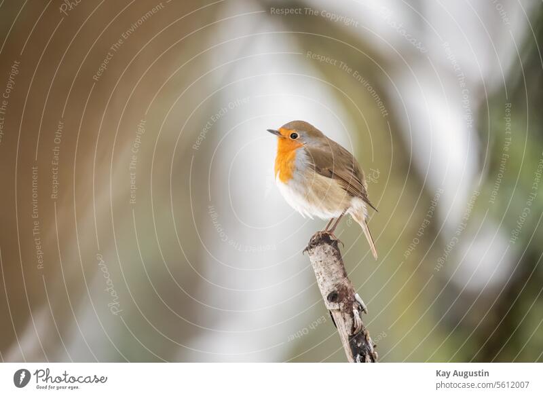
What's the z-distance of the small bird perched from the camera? About 26.3 inches.
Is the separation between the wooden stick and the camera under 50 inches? Yep
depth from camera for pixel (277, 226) It's roughly 28.3 inches from the lens.
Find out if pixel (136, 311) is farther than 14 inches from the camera Yep
